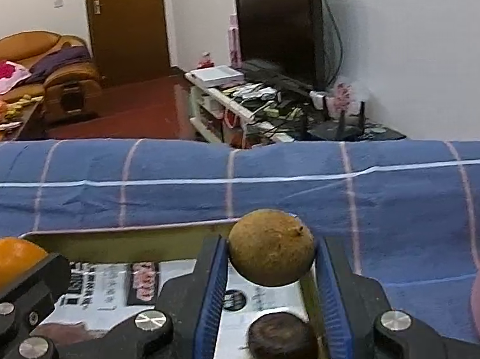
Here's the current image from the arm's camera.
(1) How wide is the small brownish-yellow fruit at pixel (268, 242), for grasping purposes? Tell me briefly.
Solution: The small brownish-yellow fruit at pixel (268, 242) has a width of 25 mm.
